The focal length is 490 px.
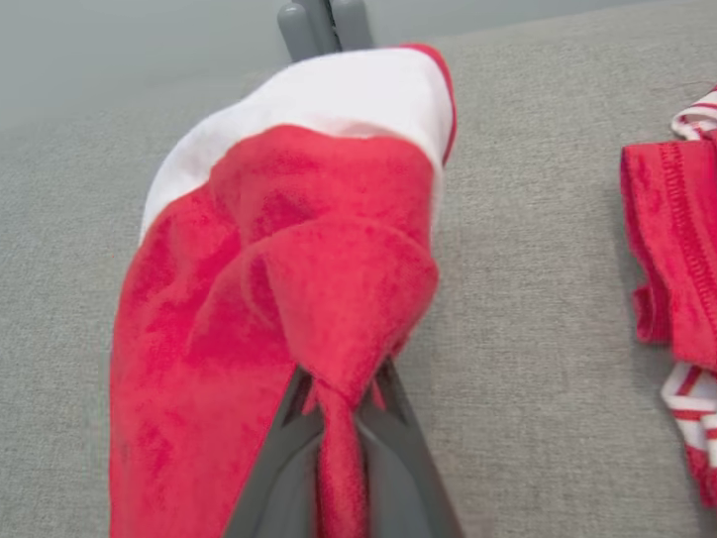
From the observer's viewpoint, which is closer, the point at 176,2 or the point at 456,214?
the point at 456,214

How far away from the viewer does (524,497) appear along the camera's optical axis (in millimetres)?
162

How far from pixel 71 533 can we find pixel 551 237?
0.240 m

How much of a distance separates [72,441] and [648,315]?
25.2 cm

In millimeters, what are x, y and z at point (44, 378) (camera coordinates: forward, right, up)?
(244, -165, -57)

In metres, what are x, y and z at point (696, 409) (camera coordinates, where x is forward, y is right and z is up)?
(0.156, 0.108, -0.045)

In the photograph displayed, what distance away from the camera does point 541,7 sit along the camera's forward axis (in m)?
0.572

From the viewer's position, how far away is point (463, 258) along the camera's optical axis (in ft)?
0.703

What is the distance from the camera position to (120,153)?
0.323 meters

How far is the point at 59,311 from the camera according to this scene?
0.869ft

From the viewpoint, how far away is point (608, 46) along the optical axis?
26.5 cm

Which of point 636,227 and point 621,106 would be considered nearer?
point 636,227

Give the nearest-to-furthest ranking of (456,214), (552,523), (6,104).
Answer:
(552,523) < (456,214) < (6,104)

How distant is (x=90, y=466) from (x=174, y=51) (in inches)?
23.48

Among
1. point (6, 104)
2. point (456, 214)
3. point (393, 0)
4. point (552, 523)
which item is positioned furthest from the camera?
point (6, 104)

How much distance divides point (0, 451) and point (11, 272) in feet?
0.375

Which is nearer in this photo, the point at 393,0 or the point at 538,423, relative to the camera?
the point at 538,423

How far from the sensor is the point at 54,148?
13.75 inches

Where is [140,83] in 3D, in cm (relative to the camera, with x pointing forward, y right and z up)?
(69.5, -31.1, 26.4)

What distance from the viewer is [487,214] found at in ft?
0.733

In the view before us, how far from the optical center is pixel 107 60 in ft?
2.207

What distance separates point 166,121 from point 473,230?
227mm

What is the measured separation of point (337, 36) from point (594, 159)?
46.6 centimetres
